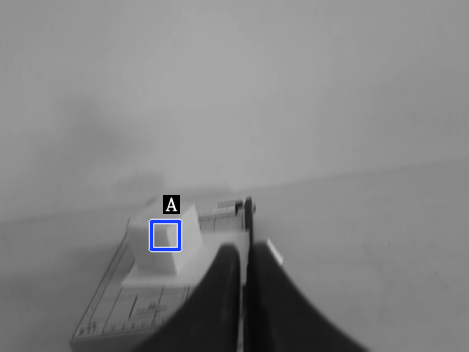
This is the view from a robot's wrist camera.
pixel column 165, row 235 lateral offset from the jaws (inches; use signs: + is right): -3.4
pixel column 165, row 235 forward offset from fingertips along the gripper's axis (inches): 10.7
